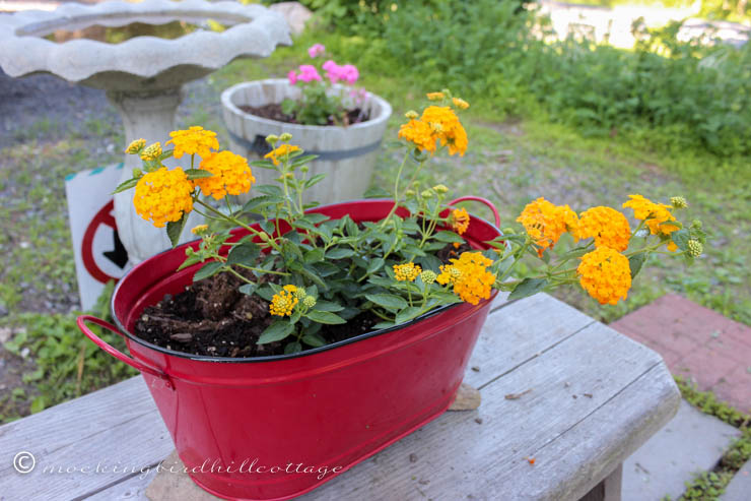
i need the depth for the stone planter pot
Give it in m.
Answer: About 1.620 metres.
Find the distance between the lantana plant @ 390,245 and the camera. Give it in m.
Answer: About 0.812 metres.
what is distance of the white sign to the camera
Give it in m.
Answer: About 1.411 metres.
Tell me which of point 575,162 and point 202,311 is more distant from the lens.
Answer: Point 575,162.
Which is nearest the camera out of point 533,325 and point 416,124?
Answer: Point 416,124.
